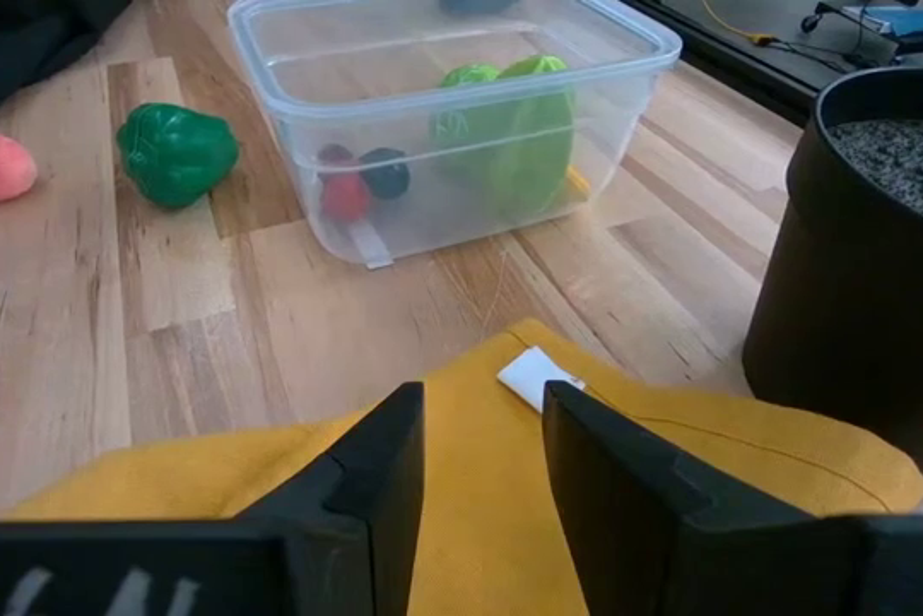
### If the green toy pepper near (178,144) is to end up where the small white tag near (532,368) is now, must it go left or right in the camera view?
Right.

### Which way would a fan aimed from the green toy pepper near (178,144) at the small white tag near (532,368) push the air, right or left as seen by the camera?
Right.

